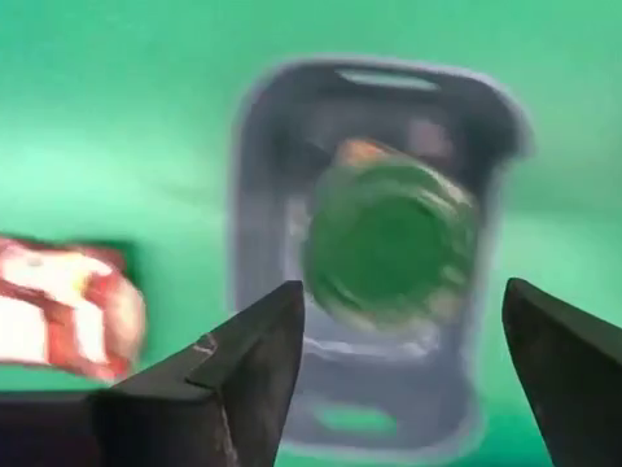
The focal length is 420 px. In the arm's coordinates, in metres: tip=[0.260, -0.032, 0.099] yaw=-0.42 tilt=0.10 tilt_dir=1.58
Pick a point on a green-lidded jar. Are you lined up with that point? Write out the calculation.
Green-lidded jar: pixel (382, 247)
Where the gripper would land: (414, 302)
Offset right in the picture ≈ -0.009 m
Offset up in the picture ≈ 0.015 m
Picture right, in the arm's axes = (cos(yaw), sin(yaw)) = (cos(-0.42), sin(-0.42)) = (0.913, -0.408)
Picture up, in the arm's axes = (-sin(yaw), cos(yaw)) = (0.408, 0.913)
Move = offset right × picture right + offset up × picture up = -0.009 × (0.913, -0.408) + 0.015 × (0.408, 0.913) = (-0.002, 0.017) m
Goal = tip + move = (0.260, -0.032) + (-0.002, 0.017) = (0.258, -0.015) m
Distance to move = √((-0.002)² + 0.017²) = 0.017 m
Lined up (within 0.02 m)? 0.017 < 0.02, so yes
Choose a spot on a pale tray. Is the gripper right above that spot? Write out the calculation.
Pale tray: pixel (262, 195)
Where the gripper would land: (414, 302)
Offset right in the picture ≈ -0.058 m
Offset up in the picture ≈ 0.016 m
Picture right, in the arm's axes = (cos(yaw), sin(yaw)) = (cos(-0.42), sin(-0.42)) = (0.913, -0.408)
Picture up, in the arm's axes = (-sin(yaw), cos(yaw)) = (0.408, 0.913)
Move = offset right × picture right + offset up × picture up = -0.058 × (0.913, -0.408) + 0.016 × (0.408, 0.913) = (-0.046, 0.038) m
Goal = tip + move = (0.260, -0.032) + (-0.046, 0.038) = (0.214, 0.006) m
Distance to move = √((-0.046)² + 0.038²) = 0.060 m
Lined up (within 0.02 m)? 0.060 ≥ 0.02, so no
